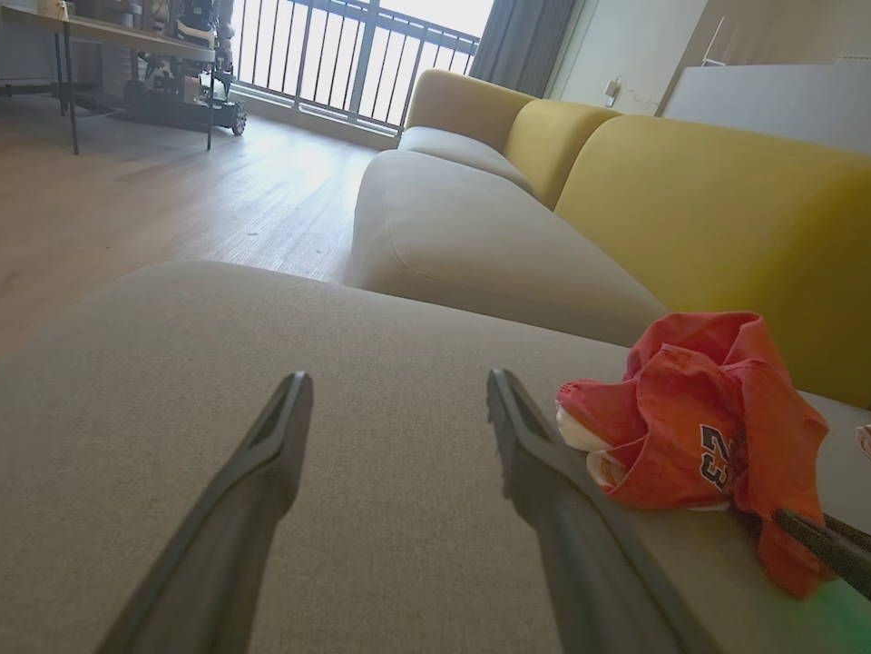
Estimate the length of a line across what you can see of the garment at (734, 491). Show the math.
Physical size ≈ 19.8 cm
Opposite edges: (641, 337), (798, 597)
Size in pixels = √((798 - 641)² + (597 - 337)²) = 304 px
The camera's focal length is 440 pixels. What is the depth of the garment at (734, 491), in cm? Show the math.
Distance from the camera = focal length · physical size / size in pixels = 440 · 19.8 / 304 = 28.7 cm
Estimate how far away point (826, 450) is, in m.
0.41
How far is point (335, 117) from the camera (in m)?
3.75
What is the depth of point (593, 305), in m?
0.73
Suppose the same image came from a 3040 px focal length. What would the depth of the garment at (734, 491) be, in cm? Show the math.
Distance from the camera = focal length · physical size / size in pixels = 3040 · 19.8 / 304 = 198.0 cm
